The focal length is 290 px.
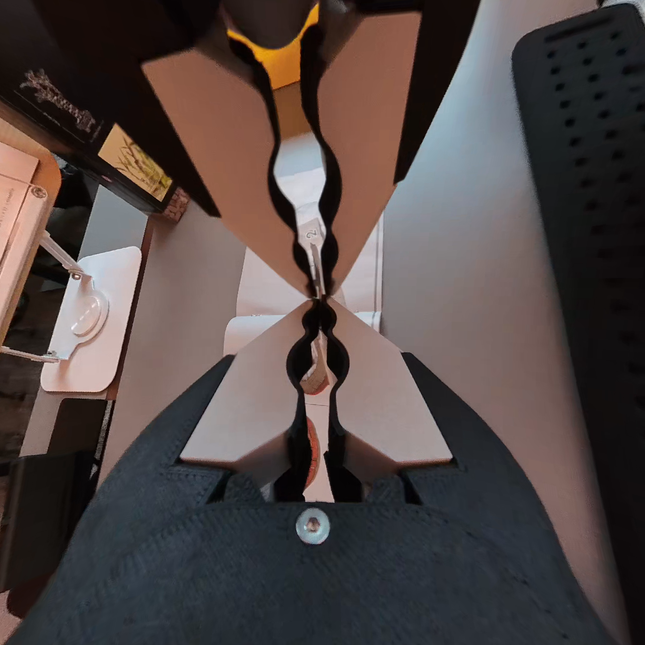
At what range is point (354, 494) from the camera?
249mm

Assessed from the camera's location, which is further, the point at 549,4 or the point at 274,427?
the point at 549,4

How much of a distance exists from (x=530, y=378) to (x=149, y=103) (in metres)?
0.28

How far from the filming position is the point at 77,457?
1.232 feet

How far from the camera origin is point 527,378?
0.23m

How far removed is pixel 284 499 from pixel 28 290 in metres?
2.57

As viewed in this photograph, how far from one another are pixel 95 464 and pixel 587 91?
0.66m

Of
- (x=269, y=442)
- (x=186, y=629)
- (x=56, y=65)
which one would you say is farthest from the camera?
(x=56, y=65)

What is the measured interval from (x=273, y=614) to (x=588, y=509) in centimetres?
26.0

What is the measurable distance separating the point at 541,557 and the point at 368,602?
0.104ft

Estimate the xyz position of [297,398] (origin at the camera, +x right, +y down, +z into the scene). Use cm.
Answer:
(-0.7, 2.1, 7.9)

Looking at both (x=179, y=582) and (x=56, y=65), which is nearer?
(x=179, y=582)

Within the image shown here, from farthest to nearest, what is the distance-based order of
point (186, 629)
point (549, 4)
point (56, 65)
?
1. point (549, 4)
2. point (56, 65)
3. point (186, 629)

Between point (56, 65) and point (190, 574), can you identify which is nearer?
point (190, 574)

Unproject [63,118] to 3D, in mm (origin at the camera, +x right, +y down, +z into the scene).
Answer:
(-271, -213, 302)

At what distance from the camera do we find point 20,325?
183.5cm

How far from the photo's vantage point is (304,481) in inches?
10.49

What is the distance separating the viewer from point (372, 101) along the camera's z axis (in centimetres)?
7.6

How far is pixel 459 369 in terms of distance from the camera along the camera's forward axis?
0.25 metres

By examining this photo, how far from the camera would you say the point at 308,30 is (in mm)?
83

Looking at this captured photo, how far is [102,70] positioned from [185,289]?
35.9cm

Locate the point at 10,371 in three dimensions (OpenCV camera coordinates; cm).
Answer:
(-188.0, 29.7, 172.4)

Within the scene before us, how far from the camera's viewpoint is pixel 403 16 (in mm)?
65
